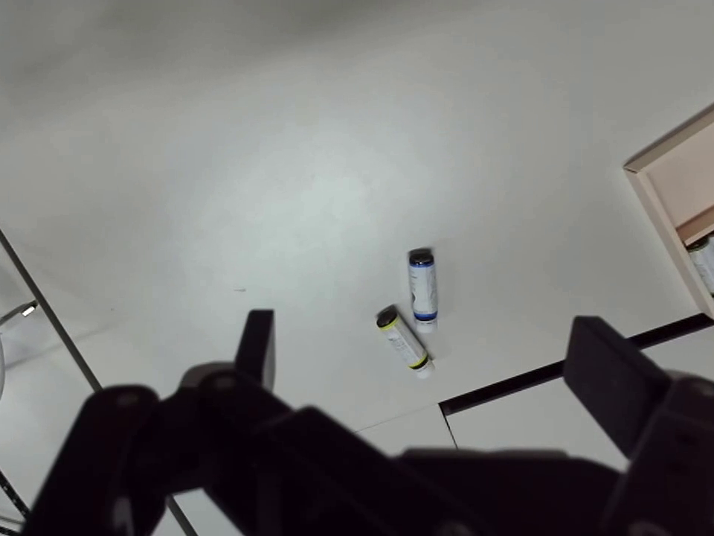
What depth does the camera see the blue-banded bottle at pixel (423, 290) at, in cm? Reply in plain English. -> Measured from the camera, the blue-banded bottle at pixel (423, 290) is 54.4 cm away.
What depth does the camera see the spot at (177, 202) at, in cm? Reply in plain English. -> Measured from the camera, the spot at (177, 202) is 51.9 cm away.
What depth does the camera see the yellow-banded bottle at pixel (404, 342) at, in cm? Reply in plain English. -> Measured from the camera, the yellow-banded bottle at pixel (404, 342) is 56.7 cm away.
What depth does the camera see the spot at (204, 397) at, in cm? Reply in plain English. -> Measured from the camera, the spot at (204, 397) is 10.8 cm away.
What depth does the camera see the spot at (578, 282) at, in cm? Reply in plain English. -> Measured from the camera, the spot at (578, 282) is 57.1 cm away.
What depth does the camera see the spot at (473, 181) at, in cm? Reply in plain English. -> Measured from the camera, the spot at (473, 181) is 52.7 cm away.
